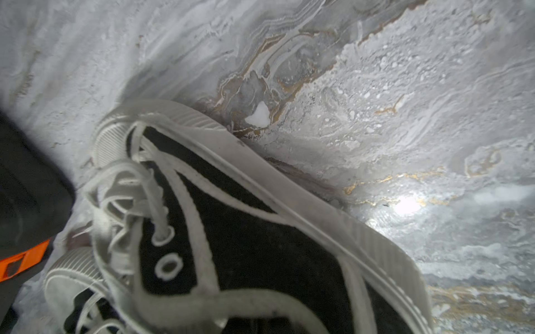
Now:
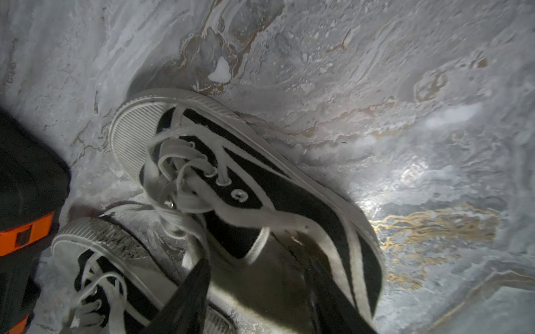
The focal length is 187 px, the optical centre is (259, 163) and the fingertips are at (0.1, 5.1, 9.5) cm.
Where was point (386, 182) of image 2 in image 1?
[426, 251]
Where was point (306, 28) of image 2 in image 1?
[357, 86]
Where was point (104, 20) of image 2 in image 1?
[140, 47]
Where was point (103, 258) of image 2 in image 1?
[104, 301]
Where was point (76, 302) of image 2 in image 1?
out of view
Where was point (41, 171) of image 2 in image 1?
[44, 194]
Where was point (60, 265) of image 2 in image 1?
[51, 302]
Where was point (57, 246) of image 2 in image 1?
[52, 281]
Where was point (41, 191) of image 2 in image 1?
[42, 216]
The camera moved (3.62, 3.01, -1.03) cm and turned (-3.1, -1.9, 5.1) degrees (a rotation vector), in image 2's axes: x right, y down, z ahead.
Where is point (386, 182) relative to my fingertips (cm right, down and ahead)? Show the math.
In image 1: (426, 251)
Lens distortion: small
Corrected for the turn = (426, 251) rotated by (3.1, 1.9, -5.1) degrees = (441, 226)
Disparity in x = 441 - 386 = 55 px
Pixels from centre = 441 - 259 = 182 px
Depth = (focal length * move right - pixels from centre * move ahead) / disparity = (187 * 3.62 - 182 * (-1.03)) / 55 = (676.94 - (-187.46)) / 55 = 864.4 / 55 = 15.7 cm
Right of the camera = (x - centre x) * depth / focal length = (386 - 259) * 15.7 / 187 = 10.7 cm
Down from the camera = (y - centre y) * depth / focal length = (182 - 163) * 15.7 / 187 = 1.6 cm
Offset = (right, down, depth) - fingertips = (10.7, 1.6, 15.7) - (0.1, 5.1, 9.5) = (10.6, -3.5, 6.2) cm
Between the fingers? no
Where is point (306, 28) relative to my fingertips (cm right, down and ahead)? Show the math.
In image 1: (357, 86)
Lens distortion: small
Corrected for the turn = (357, 86) rotated by (3.1, 1.9, -5.1) degrees = (360, 63)
Disparity in x = 360 - 306 = 54 px
Pixels from centre = 360 - 259 = 101 px
Depth = (focal length * move right - pixels from centre * move ahead) / disparity = (187 * 3.62 - 101 * (-1.03)) / 54 = (676.94 - (-104.03)) / 54 = 780.97 / 54 = 14.5 cm
Right of the camera ~ 3.7 cm
Down from the camera ~ -9.8 cm
Offset = (right, down, depth) - fingertips = (3.7, -9.8, 14.5) - (0.1, 5.1, 9.5) = (3.6, -14.9, 5.0) cm
Between the fingers? no
